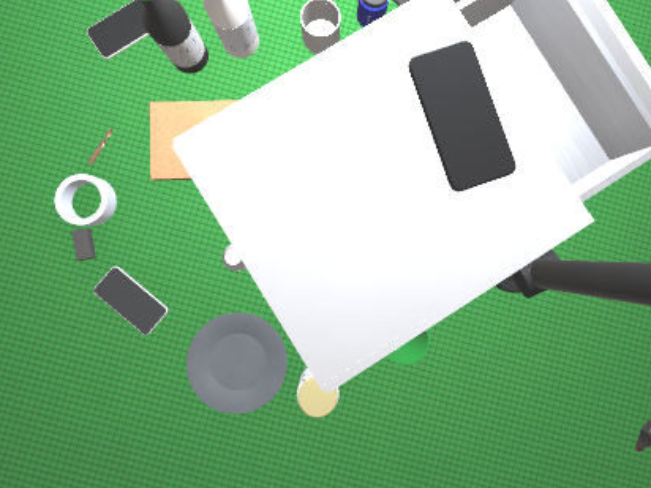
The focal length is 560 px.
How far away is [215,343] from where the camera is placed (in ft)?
3.78

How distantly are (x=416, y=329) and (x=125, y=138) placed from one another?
84.8cm

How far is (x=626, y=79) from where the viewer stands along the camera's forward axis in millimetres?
587

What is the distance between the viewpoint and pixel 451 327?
45.40 inches

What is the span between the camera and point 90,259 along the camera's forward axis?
3.808ft

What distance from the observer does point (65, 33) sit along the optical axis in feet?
3.84

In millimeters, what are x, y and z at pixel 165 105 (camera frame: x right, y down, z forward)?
(-322, -281, 1146)

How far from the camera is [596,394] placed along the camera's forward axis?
1.15 m

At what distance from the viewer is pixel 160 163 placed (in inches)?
45.02

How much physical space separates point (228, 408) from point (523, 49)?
846 millimetres

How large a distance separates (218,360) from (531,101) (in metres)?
0.78

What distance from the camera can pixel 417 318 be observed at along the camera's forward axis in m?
0.55

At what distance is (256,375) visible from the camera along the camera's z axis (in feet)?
3.77

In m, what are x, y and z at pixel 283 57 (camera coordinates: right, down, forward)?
(-0.087, -0.390, 1.167)

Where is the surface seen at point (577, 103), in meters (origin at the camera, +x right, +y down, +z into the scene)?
(0.320, -0.178, 0.688)

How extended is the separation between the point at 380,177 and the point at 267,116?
0.411 ft
